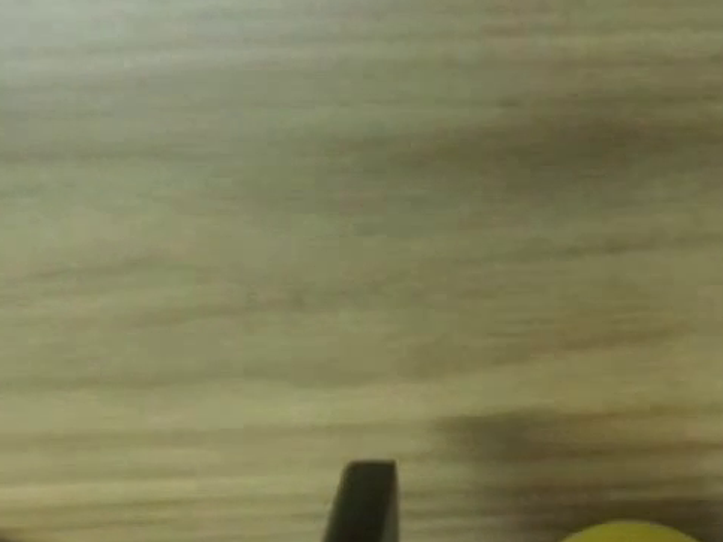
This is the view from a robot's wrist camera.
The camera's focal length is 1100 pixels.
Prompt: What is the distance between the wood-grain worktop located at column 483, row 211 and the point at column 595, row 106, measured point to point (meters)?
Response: 0.024 m

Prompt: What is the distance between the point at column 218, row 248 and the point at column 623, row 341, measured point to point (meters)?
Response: 0.068 m

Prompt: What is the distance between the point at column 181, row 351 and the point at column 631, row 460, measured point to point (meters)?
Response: 0.079 m

